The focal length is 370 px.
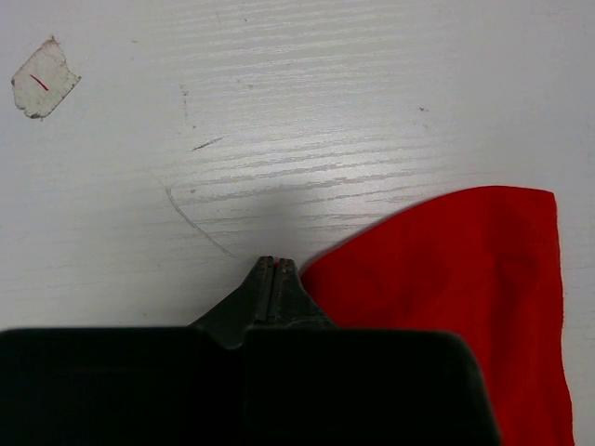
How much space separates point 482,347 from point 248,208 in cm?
11.4

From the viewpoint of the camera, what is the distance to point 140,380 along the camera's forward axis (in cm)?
3.2

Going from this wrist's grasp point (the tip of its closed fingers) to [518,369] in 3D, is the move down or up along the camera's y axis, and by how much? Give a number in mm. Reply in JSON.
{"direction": "down", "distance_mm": 42}

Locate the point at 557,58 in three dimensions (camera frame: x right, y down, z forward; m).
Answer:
(0.112, -0.071, 0.151)

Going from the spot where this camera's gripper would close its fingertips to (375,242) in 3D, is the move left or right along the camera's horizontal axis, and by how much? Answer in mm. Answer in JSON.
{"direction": "right", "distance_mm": 40}

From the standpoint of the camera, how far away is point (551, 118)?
152 mm

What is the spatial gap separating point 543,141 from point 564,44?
0.041 meters

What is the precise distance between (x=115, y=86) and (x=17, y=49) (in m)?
0.042

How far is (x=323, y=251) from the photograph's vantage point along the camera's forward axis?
0.153 metres

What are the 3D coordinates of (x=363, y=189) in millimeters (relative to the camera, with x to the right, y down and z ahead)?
(30, -16, 152)

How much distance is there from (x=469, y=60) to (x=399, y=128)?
41 mm

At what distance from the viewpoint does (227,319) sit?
0.085m

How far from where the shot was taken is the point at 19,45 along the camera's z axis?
0.478 ft

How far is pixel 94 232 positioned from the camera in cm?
14.9

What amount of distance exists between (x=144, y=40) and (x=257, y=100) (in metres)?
0.052

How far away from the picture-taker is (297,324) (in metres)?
0.081

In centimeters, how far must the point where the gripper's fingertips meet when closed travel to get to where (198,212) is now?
4.0

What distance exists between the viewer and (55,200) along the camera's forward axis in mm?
148

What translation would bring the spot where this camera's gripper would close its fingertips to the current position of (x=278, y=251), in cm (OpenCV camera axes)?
(0.0, -0.6, 0.3)

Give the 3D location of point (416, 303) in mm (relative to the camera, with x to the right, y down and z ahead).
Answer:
(52, 32, 150)

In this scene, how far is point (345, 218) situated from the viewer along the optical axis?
0.499 ft

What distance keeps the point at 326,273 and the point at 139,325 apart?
0.266 ft
